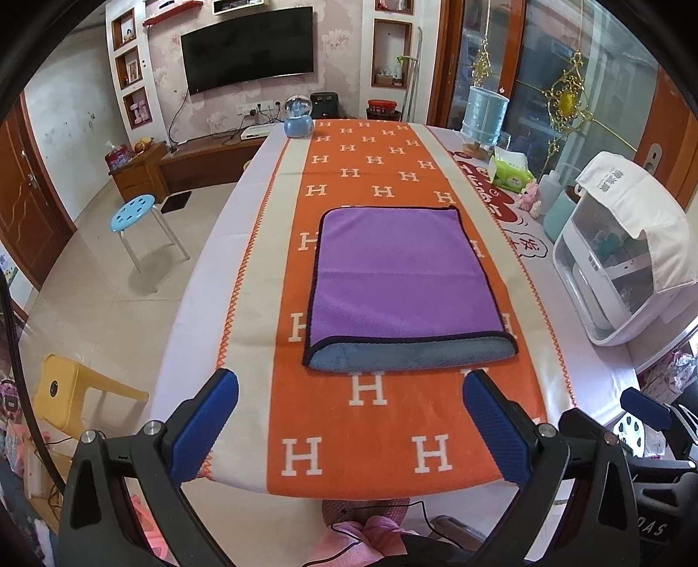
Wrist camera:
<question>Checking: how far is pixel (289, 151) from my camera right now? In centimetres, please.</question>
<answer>71.3</answer>
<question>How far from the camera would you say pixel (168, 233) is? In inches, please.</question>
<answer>53.1</answer>
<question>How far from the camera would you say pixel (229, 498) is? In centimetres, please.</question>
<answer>73.1</answer>
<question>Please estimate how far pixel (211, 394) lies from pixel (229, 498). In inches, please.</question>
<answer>41.7</answer>
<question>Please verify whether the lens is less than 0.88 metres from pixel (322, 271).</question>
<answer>Yes</answer>
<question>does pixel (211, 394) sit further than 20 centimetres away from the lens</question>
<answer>No</answer>
